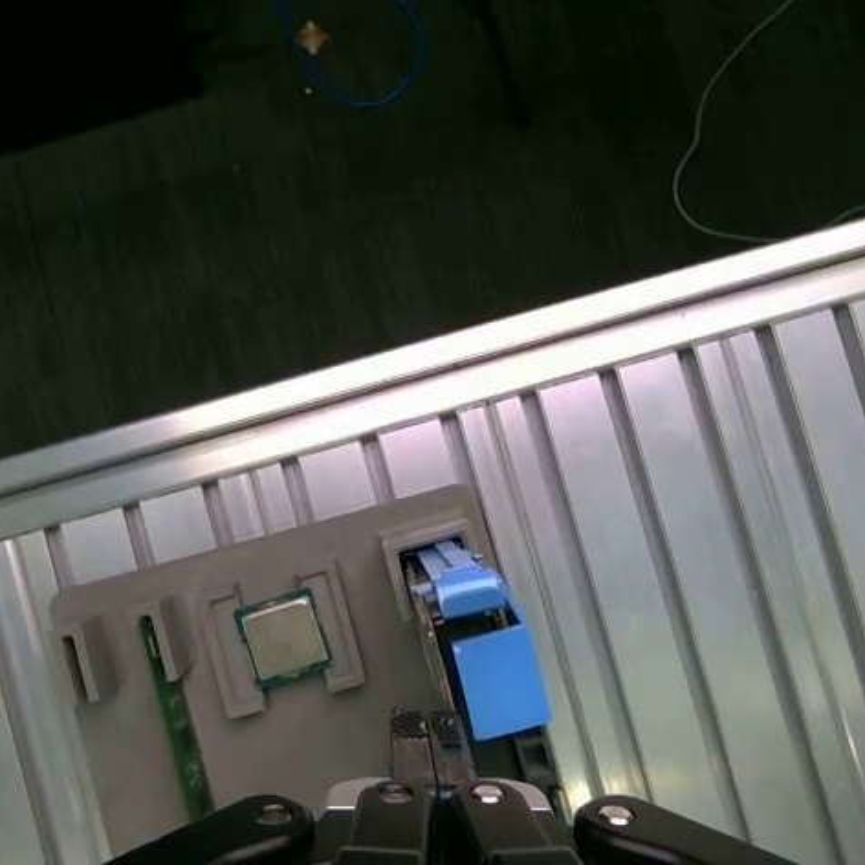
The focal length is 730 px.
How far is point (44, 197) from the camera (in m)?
1.158
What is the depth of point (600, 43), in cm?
118.4
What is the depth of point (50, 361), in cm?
114.2
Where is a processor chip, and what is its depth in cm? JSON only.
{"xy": [283, 636], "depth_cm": 32.2}
